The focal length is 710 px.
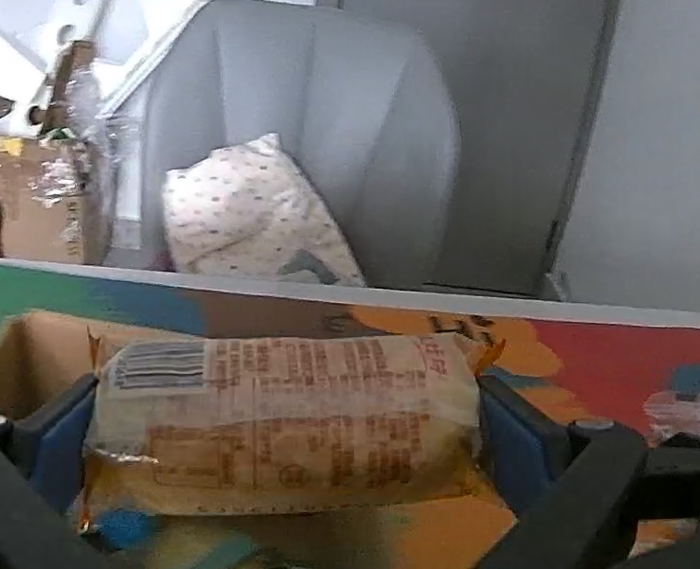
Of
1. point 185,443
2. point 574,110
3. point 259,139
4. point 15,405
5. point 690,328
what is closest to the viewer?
point 185,443

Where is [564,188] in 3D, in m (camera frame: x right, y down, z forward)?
(0.667, -0.286, 2.107)

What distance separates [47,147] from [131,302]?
51.44 inches

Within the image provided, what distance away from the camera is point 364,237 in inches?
42.53

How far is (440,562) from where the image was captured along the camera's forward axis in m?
0.34

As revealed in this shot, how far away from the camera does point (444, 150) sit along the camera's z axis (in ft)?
3.32

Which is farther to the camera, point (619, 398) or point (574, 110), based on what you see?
point (574, 110)

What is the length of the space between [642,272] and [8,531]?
5.868 ft

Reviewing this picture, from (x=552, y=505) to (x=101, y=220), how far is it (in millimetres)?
1884

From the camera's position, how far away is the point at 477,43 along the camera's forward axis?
6.188 feet

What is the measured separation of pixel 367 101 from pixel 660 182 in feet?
3.07

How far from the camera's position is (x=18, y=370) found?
0.920 ft

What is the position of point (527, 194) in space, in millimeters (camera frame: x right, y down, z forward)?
(547, -269, 2113)

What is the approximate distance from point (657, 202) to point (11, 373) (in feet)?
5.39

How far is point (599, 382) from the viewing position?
50.9cm

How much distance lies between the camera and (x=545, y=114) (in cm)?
199.3

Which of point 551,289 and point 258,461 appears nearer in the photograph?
point 258,461

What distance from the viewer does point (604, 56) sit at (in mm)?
1909

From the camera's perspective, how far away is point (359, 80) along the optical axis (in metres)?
1.05

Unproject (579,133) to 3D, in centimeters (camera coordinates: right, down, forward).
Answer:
(70.0, -44.2, 202.3)

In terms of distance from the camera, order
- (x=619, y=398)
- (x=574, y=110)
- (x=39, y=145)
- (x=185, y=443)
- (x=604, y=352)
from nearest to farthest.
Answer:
1. (x=185, y=443)
2. (x=619, y=398)
3. (x=604, y=352)
4. (x=39, y=145)
5. (x=574, y=110)

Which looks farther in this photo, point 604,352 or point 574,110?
point 574,110

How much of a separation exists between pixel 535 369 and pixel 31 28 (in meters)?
1.76
